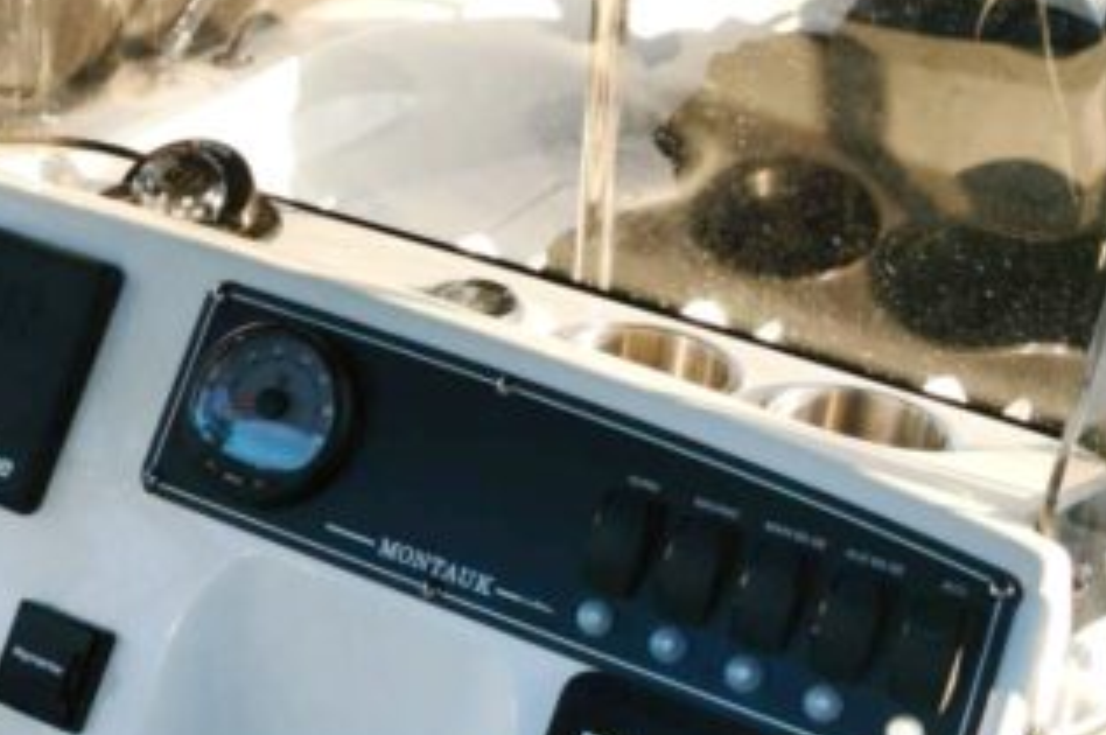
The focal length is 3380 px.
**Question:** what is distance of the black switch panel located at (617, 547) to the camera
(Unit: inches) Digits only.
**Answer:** 54.6

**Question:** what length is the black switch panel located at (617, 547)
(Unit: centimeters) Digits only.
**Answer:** 35.4

